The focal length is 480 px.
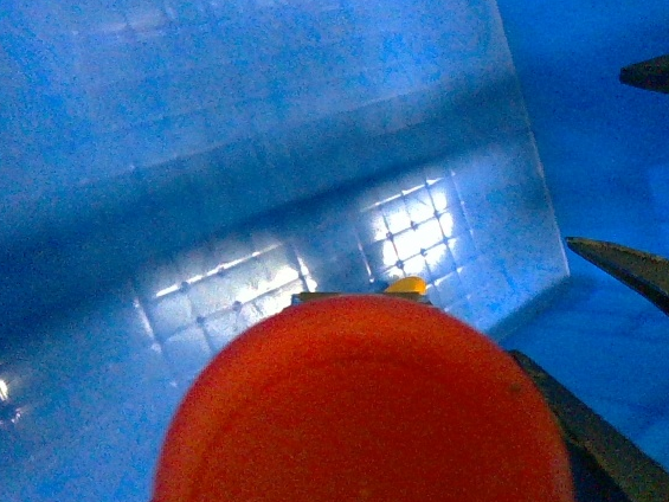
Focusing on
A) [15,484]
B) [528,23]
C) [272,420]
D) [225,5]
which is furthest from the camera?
[528,23]

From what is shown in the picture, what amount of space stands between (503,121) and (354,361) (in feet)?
1.103

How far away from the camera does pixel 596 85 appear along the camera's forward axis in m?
0.315

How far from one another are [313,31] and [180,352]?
194 mm

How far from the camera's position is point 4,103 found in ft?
0.693

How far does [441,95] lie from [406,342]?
0.298m

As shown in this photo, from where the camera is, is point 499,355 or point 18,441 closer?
point 499,355

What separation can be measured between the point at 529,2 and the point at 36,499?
40.4 centimetres

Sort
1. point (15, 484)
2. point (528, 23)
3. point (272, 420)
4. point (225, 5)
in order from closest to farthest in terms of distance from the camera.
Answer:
point (272, 420) → point (15, 484) → point (225, 5) → point (528, 23)

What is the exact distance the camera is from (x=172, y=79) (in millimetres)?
244

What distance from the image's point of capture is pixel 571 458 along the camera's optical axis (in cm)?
6.6

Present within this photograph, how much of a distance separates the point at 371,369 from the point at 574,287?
0.369 meters

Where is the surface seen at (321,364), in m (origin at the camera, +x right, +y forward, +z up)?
(-0.002, 0.061, -0.015)

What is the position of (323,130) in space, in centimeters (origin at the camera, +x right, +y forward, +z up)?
(-0.6, 28.5, 7.1)

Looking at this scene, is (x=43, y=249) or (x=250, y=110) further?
(x=250, y=110)

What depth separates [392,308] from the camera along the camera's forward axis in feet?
0.210

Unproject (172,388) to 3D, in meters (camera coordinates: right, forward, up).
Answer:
(-0.080, 0.241, -0.069)

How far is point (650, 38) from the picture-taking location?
0.912ft

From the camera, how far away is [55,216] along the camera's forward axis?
219mm

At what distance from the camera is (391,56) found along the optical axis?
12.12 inches

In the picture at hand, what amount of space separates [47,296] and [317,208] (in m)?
0.141

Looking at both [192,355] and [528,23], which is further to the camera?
[528,23]

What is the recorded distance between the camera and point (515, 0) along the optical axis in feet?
1.110
